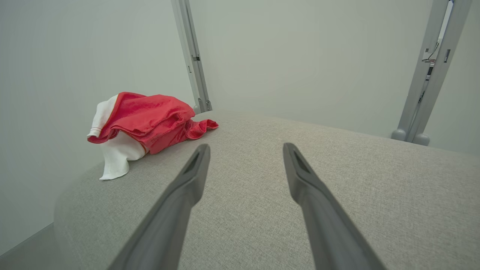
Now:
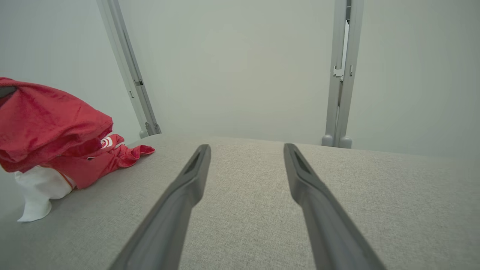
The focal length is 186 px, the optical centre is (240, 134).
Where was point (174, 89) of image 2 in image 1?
[229, 66]
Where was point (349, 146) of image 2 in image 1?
[425, 144]
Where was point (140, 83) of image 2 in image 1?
[197, 58]
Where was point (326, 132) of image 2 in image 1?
[399, 127]
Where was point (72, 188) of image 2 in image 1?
[145, 152]
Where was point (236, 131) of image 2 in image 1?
[289, 115]
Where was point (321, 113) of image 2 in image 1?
[398, 104]
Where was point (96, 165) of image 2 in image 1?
[169, 134]
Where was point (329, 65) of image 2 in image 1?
[419, 47]
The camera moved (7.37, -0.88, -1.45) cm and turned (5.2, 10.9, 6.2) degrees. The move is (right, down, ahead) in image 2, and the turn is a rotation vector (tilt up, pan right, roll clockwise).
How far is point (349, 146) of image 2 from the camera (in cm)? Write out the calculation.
In image 1: (425, 144)
Lens distortion: too large to triangulate
Depth by eye ≈ 69.8 cm
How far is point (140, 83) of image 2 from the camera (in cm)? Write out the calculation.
In image 1: (197, 58)
Lens distortion: small
Corrected for the turn = (197, 58) rotated by (-5.2, -10.9, -6.2) degrees = (152, 80)
Disparity in x = 152 − 140 = 12 px
Pixels from centre = 152 − 240 = -88 px
Depth = (focal length × move right − pixels from centre × move ahead) ÷ disparity = (186 × 7.37 − (-88) × (-1.45)) ÷ 12 = (1370.82 − 127.6) ÷ 12 = 1243.22 ÷ 12 = 103.6 cm
